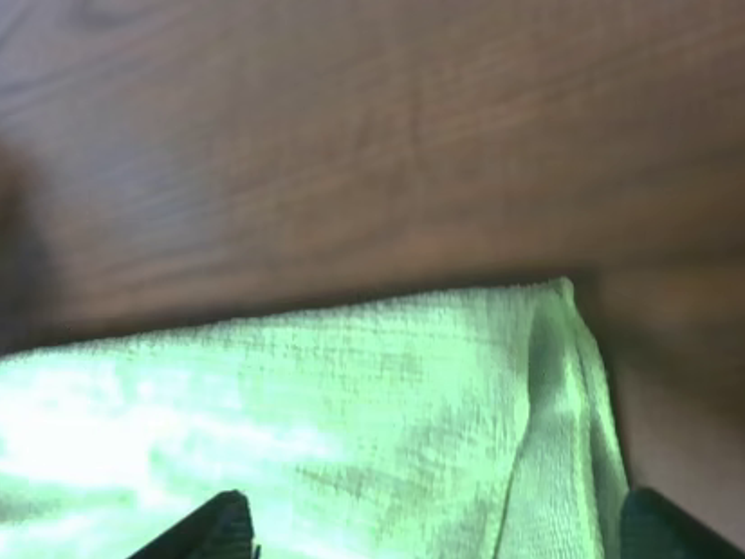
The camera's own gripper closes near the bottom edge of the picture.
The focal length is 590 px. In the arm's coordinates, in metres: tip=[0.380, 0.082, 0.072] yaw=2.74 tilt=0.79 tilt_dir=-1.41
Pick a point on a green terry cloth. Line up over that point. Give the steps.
Green terry cloth: at (403, 421)
Where the gripper would land: (549, 505)
Gap right in the picture ≈ -0.041 m
Gap up in the picture ≈ 0.022 m
Picture right, in the arm's axes = (cos(yaw), sin(yaw)) = (cos(2.74), sin(2.74)) = (-0.920, 0.391)
Picture up, in the arm's axes = (-sin(yaw), cos(yaw)) = (-0.391, -0.920)
Move = gap right * picture right + gap up * picture up = -0.041 * (-0.920, 0.391) + 0.022 * (-0.391, -0.920) = (0.029, -0.036) m
Goal = tip + move = (0.380, 0.082) + (0.029, -0.036) = (0.409, 0.046) m
Distance to move = sqrt(0.029^2 + (-0.036)^2) = 0.046 m
Lined up to begin with (within 0.02 m)? 0.046 >= 0.02, so no
